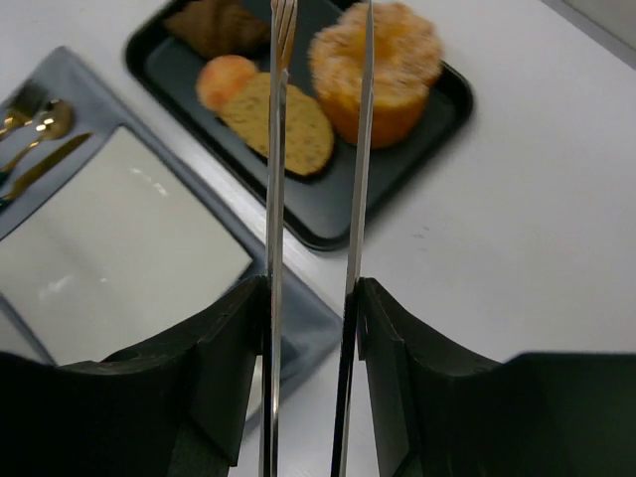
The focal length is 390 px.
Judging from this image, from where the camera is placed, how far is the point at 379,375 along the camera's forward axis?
0.327 feet

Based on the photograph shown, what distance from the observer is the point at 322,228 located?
40.2 cm

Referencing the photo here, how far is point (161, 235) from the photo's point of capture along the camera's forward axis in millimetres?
398

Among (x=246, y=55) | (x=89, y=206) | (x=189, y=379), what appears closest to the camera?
(x=189, y=379)

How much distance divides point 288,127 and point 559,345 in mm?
336

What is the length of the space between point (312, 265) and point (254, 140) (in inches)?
5.40

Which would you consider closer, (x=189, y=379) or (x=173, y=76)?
(x=189, y=379)

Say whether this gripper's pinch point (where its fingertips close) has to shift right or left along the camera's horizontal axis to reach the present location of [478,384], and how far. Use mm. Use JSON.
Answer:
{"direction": "right", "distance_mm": 22}

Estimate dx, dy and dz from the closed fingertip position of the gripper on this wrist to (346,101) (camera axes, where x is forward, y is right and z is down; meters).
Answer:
(0.197, 0.023, -0.138)

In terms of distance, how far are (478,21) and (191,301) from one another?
0.432 m

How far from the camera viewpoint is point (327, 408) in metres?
0.372

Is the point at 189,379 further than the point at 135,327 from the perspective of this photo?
No

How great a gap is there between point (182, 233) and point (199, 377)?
34.2cm

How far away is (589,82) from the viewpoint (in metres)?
0.412

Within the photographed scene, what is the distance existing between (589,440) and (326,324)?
353 millimetres

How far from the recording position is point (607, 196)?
0.390 meters

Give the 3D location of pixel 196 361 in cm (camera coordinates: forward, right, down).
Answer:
(7.7, -2.6, 2.5)

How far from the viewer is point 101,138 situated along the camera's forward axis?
426 millimetres

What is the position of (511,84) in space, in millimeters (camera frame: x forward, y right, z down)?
(417, 199, -162)

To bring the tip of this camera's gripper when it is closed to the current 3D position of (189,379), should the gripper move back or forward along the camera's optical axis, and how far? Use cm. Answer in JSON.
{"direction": "back", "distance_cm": 7.7}

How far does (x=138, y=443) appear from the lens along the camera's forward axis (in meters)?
0.059

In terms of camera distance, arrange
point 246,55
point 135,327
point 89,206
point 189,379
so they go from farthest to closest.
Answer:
point 246,55 > point 89,206 > point 135,327 > point 189,379

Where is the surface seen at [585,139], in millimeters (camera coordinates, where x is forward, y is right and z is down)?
(401, 269, -100)

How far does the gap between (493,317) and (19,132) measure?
552 millimetres

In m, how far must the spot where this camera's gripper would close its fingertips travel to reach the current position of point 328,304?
0.244

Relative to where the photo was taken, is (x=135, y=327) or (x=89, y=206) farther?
(x=89, y=206)

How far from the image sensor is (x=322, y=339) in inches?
14.69
